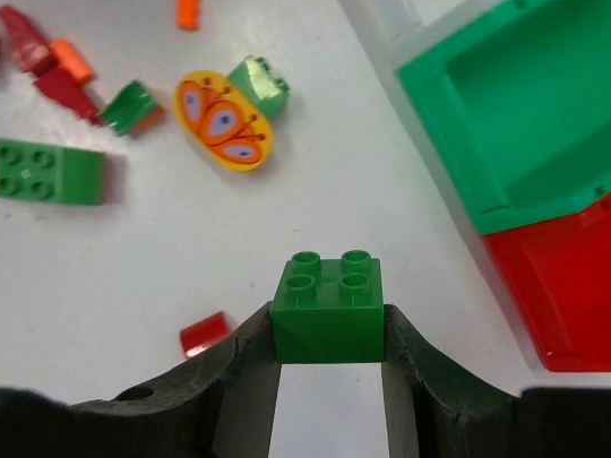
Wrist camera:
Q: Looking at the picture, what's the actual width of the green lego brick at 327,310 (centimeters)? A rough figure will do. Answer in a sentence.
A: The green lego brick at 327,310 has a width of 3 cm.
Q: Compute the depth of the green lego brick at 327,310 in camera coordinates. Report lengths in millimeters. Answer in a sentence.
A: From the viewpoint of this photo, the green lego brick at 327,310 is 123 mm away.
